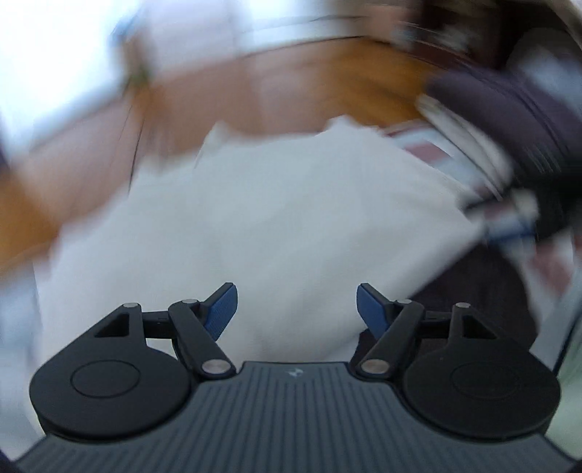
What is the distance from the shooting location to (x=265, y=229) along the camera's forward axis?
31.6 centimetres

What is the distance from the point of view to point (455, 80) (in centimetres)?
34.9

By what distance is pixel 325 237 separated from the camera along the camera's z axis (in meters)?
0.30

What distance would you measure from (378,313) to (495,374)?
0.217ft

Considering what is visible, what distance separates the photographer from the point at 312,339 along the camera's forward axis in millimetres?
222

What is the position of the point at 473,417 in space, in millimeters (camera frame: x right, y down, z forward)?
(39, 41, 40)

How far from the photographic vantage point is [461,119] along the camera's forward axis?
36.0cm

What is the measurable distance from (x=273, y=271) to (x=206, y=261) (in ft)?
0.26

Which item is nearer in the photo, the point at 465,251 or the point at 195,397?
the point at 195,397

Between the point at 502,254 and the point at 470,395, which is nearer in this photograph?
the point at 470,395

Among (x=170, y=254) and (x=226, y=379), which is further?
(x=170, y=254)

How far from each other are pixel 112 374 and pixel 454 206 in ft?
1.19

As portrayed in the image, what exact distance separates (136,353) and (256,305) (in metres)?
0.19

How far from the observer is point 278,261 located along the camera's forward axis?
0.928 ft

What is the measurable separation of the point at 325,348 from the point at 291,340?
3.0 cm

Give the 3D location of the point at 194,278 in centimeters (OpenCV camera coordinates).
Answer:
(-11.0, 4.9, 27.2)

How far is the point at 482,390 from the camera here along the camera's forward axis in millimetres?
47

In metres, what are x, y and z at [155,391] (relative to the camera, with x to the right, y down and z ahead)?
(-0.034, 0.038, 0.051)

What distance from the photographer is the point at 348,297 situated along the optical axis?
246mm

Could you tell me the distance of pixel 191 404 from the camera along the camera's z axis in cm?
4.9

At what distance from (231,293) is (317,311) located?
123 mm
